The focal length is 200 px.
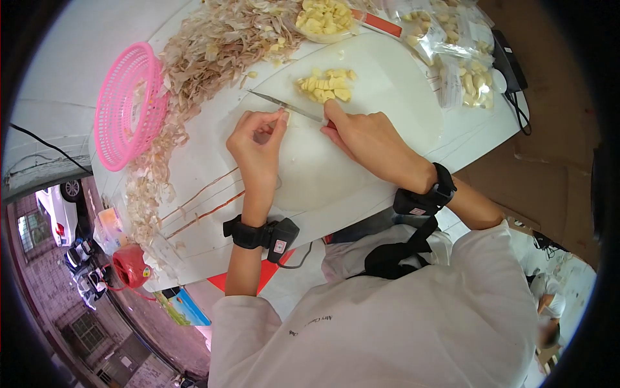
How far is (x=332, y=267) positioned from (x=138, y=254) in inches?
19.28

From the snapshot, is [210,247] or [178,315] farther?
[178,315]

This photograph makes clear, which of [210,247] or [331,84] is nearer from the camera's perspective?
[331,84]

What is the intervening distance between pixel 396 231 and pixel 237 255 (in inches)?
12.92

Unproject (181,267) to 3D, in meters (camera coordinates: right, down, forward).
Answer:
(-0.272, 0.160, 0.352)

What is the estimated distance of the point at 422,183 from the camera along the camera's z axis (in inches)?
8.15

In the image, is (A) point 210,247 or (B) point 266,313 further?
(A) point 210,247

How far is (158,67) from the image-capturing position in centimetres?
21.3

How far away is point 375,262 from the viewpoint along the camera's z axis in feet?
1.084

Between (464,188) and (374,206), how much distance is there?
141mm

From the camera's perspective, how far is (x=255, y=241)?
0.266 metres

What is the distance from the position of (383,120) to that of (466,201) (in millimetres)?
167

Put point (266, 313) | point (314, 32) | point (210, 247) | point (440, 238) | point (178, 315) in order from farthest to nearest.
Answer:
point (178, 315) → point (440, 238) → point (210, 247) → point (266, 313) → point (314, 32)

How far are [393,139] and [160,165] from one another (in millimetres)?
403

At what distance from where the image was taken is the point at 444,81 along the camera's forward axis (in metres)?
0.210

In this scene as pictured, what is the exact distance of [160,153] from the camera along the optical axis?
1.016ft

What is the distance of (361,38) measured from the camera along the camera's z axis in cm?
22.8

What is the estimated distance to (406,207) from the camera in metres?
0.251

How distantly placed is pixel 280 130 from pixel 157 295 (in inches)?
49.04

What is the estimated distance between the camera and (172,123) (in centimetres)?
28.6

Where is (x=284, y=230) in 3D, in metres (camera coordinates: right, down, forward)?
(-0.029, 0.050, 0.268)

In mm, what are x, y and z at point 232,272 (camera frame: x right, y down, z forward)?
(-121, 131, 297)

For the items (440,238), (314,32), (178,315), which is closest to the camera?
(314,32)
